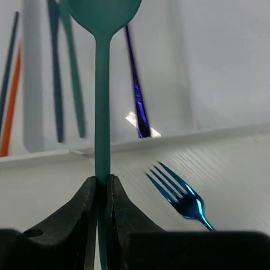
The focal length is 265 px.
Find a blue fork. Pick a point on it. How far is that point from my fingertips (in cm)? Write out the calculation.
Where the fingertips would meet: pixel (103, 181), depth ~ 14.9 cm
Blue fork: pixel (182, 196), depth ~ 23.4 cm
Forward = object depth - fingertip depth = 23.4 - 14.9 = 8.5 cm
Right of the fingertips ~ 6.6 cm
Down from the fingertips ~ 2.4 cm
Straight-line distance = sqrt(forward**2 + right**2 + down**2) = sqrt(8.5**2 + 6.6**2 + 2.4**2) = 11.0 cm
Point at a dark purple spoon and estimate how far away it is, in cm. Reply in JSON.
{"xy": [136, 85], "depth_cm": 26.1}
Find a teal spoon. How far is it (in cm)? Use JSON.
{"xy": [103, 85], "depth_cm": 14.3}
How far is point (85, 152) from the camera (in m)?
0.245
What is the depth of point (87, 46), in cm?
28.4
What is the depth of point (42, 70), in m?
0.298
